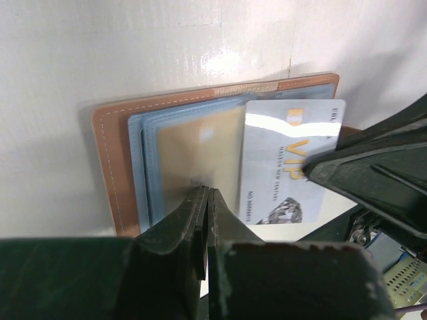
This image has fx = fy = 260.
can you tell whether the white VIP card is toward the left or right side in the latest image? right
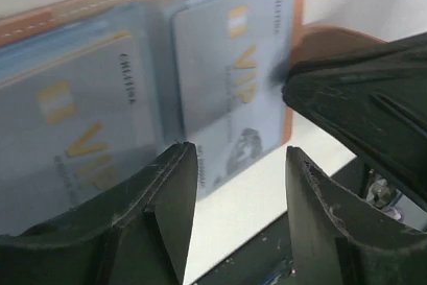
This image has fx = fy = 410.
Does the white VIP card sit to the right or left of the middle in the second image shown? left
